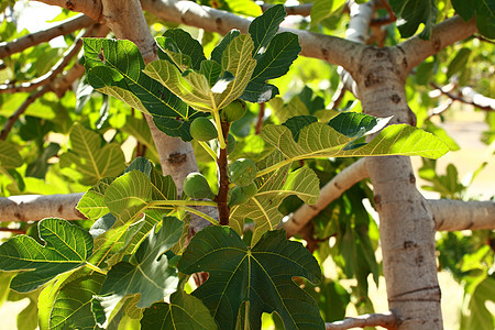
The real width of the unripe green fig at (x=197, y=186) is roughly 3 cm.
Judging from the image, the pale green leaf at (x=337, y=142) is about 19 cm long.
